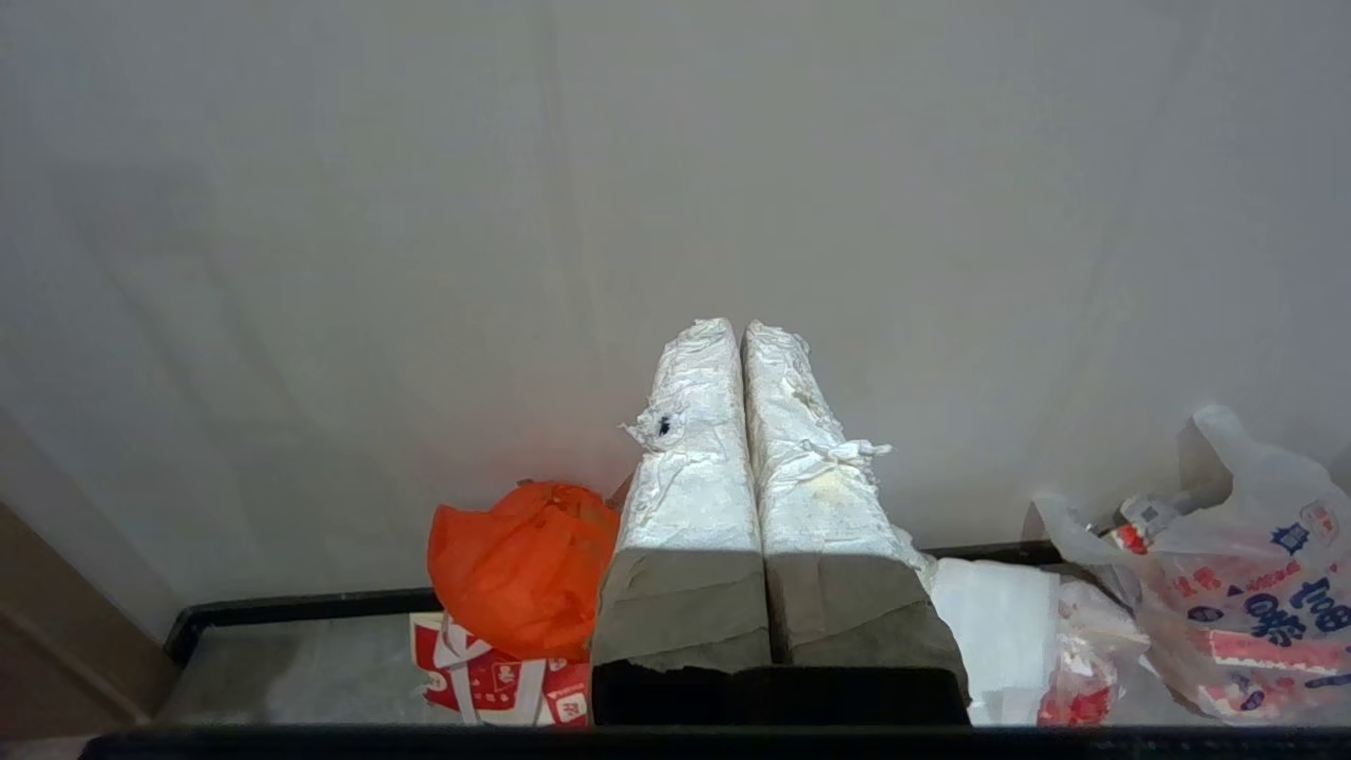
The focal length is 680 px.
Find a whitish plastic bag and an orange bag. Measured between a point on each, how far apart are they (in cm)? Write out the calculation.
Whitish plastic bag: at (1231, 584), depth ~ 75.0 cm
Orange bag: at (518, 555), depth ~ 69.7 cm
Gap across the image ~ 78.1 cm
Depth gap = 75.0 - 69.7 = 5.3 cm
Total distance = sqrt(gap across the image**2 + depth gap**2) = sqrt(78.1**2 + 5.3**2) = 78.3 cm
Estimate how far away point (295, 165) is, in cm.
57.8
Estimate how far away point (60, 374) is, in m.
0.710
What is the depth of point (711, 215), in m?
0.624
